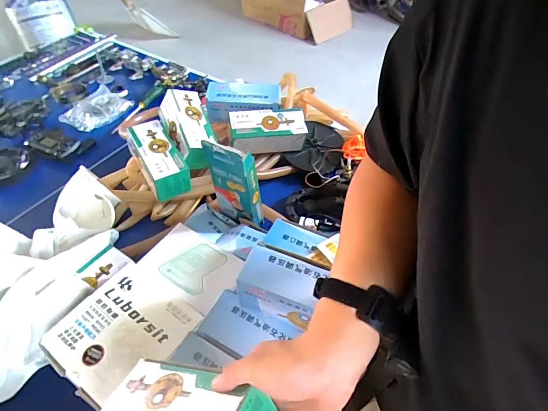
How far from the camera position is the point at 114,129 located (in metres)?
1.012

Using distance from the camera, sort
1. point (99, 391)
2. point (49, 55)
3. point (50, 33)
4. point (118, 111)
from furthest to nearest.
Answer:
point (50, 33) → point (49, 55) → point (118, 111) → point (99, 391)

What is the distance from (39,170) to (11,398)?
550 mm

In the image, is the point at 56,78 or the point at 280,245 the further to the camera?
the point at 56,78

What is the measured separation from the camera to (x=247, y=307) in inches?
20.91

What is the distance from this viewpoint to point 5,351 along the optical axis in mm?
579

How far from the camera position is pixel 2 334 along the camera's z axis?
0.582 metres

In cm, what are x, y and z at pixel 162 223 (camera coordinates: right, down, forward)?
(-24.7, 3.9, 79.2)

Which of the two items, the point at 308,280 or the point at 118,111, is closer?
the point at 308,280

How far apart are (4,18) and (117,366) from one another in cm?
249.1

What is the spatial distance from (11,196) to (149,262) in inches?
19.86

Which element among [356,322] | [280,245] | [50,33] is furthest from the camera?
[50,33]

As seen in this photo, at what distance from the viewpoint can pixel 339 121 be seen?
1.036m

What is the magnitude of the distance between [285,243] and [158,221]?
32.5 cm

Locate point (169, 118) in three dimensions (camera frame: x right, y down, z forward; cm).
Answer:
(-23.8, -19.8, 81.9)

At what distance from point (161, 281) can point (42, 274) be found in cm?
21.4

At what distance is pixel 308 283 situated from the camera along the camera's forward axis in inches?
18.96

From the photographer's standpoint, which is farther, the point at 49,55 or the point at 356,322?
the point at 49,55

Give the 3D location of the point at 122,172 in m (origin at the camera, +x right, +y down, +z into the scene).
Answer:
(-0.349, -0.077, 0.824)

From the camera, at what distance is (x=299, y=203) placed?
0.828m

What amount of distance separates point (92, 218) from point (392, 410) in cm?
68.3

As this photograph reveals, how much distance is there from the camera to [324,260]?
58.4 centimetres

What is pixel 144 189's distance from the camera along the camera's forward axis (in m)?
0.812
